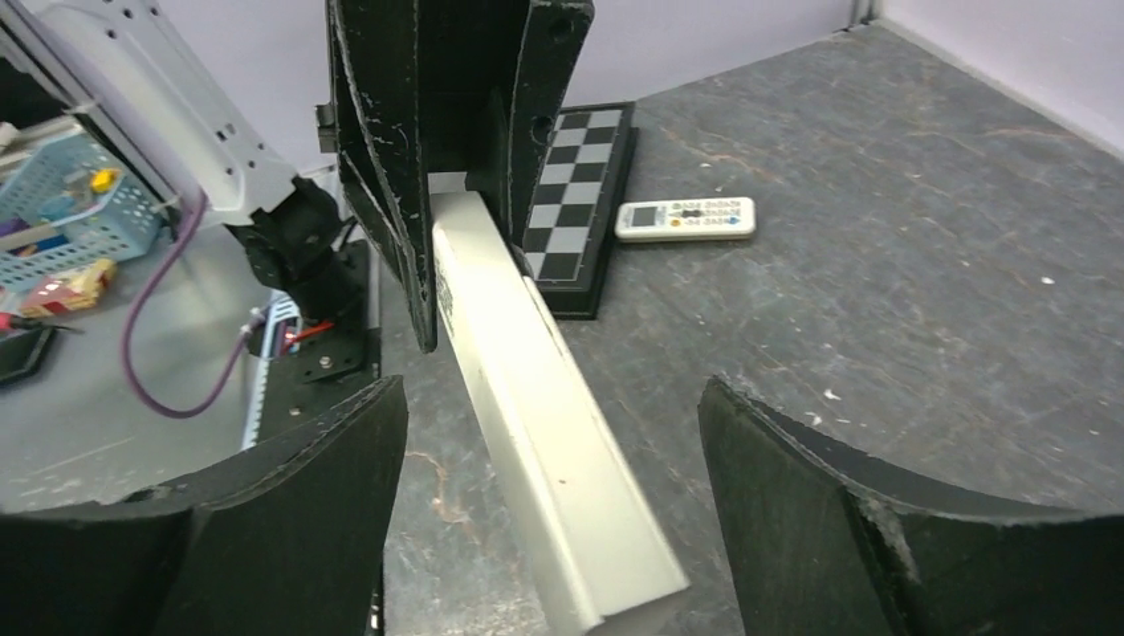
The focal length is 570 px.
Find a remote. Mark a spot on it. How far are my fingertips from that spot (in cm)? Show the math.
Where the fingertips would meet: pixel (553, 384), depth ≈ 15.0 cm
Remote: pixel (687, 216), depth ≈ 55.1 cm
Ahead = object depth - fingertip depth = 55.1 - 15.0 = 40.1 cm
Right of the fingertips ≈ 12.5 cm
Down from the fingertips ≈ -11.6 cm
Total distance = √(ahead² + right² + down²) = √(40.1² + 12.5² + (-11.6)²) = 43.6 cm
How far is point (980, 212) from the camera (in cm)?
50.6
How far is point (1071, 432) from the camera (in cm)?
36.8
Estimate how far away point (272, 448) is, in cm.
9.5
